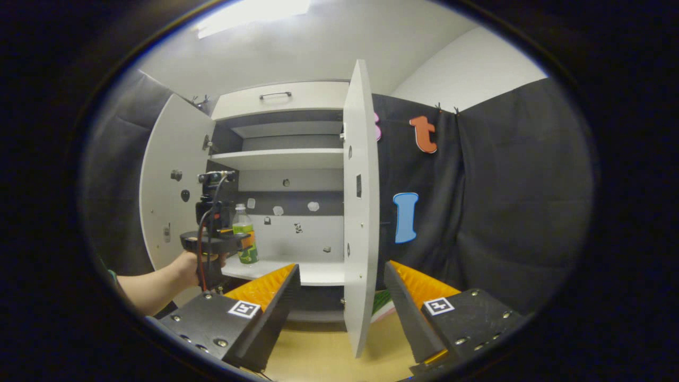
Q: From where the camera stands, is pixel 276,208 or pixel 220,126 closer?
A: pixel 220,126
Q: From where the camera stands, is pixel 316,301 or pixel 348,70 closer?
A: pixel 316,301
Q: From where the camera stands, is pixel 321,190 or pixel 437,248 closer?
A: pixel 321,190
